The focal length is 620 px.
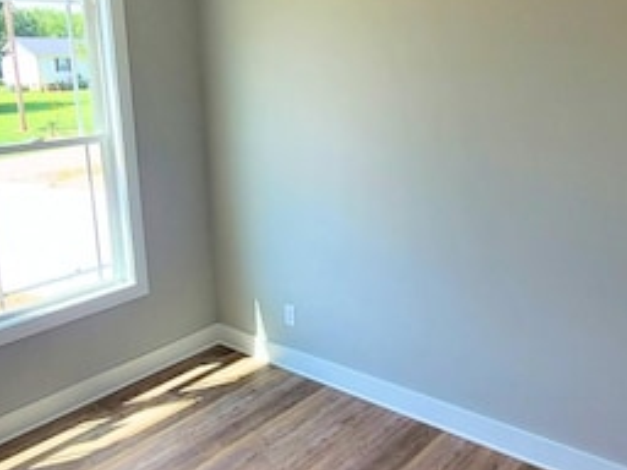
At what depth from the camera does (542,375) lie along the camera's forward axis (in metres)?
2.61

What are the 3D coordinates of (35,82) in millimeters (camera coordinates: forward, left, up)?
(2935, 1304, 728)

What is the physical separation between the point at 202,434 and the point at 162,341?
77 centimetres

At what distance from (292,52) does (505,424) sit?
201 cm

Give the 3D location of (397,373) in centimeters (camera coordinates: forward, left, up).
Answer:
(313, -43, -68)

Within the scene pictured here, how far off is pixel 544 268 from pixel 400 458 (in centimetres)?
106

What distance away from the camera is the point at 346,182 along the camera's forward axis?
9.99 feet

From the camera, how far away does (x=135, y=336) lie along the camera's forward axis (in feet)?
11.4

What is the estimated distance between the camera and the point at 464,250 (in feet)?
8.87

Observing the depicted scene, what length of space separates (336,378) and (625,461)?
1.45 metres

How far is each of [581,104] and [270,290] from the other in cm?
200

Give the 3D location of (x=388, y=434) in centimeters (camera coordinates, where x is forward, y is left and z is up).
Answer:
(298, -36, -94)

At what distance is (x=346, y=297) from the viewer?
3242 mm

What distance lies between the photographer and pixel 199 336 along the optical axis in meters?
3.84

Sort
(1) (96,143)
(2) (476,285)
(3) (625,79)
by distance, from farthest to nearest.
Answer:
(1) (96,143)
(2) (476,285)
(3) (625,79)

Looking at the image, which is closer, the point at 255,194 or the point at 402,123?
the point at 402,123

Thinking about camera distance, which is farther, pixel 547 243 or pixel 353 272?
pixel 353 272

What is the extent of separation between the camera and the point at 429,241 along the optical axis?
9.21 feet

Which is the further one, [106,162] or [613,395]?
[106,162]

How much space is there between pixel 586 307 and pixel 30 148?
101 inches

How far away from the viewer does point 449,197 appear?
8.79 ft

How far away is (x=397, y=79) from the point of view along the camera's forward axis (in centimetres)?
270

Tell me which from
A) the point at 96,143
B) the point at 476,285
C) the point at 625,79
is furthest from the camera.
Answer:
the point at 96,143
